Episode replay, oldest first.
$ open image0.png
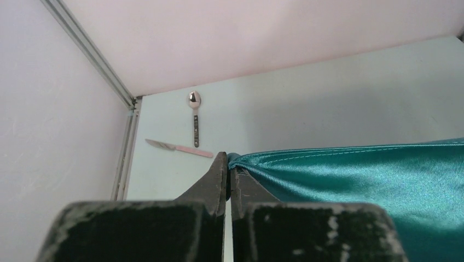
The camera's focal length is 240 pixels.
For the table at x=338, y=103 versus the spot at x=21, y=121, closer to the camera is the spot at x=21, y=121.
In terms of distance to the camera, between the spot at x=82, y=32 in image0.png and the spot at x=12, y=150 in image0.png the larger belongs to the spot at x=82, y=32 in image0.png.
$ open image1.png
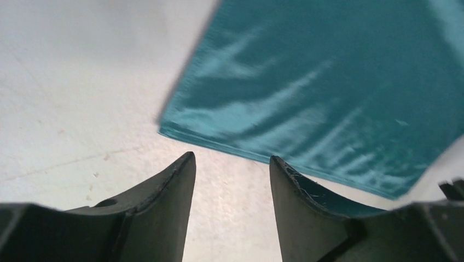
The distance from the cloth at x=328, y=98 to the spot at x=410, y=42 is 10.6 cm.
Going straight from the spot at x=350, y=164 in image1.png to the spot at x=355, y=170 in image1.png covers 2.2 cm.
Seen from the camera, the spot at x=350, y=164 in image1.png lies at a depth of 32.7 cm.
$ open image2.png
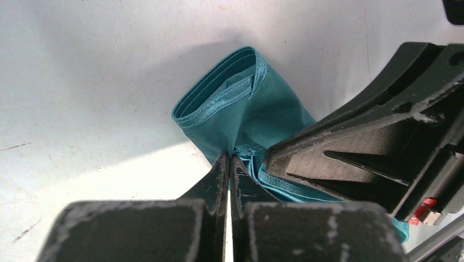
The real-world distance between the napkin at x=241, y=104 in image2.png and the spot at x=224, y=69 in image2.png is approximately 2.9 cm.
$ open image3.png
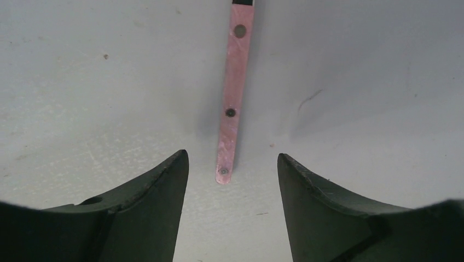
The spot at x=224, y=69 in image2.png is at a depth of 15.1 cm.
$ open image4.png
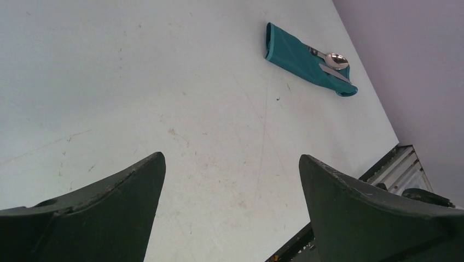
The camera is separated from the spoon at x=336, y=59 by 59.4 cm.
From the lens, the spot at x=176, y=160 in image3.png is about 12.9 cm away.
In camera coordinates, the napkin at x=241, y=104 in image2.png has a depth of 13.9 cm.
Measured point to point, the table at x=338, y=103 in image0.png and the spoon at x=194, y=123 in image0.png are 44.5 cm apart.
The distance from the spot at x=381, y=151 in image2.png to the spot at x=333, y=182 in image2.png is 3.3 cm.
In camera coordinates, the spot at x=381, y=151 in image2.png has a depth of 13.9 cm.
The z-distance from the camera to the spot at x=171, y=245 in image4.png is 34.1 cm.
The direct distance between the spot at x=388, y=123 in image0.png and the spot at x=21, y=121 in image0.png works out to 86.9 cm.
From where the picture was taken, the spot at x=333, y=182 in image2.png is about 14.7 cm away.
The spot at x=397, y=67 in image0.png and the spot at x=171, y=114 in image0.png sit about 75.6 cm from each other.
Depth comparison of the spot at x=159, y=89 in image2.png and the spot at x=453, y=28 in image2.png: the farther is the spot at x=453, y=28 in image2.png.
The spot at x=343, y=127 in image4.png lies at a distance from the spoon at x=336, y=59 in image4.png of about 17.3 cm.
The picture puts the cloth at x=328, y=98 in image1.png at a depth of 24.5 cm.
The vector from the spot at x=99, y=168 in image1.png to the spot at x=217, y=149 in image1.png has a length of 10.3 cm.
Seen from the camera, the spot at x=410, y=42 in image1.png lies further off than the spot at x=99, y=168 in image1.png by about 5.0 cm.
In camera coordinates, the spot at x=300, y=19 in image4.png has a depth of 59.7 cm.
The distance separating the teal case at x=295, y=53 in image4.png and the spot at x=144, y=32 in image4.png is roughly 31.5 cm.
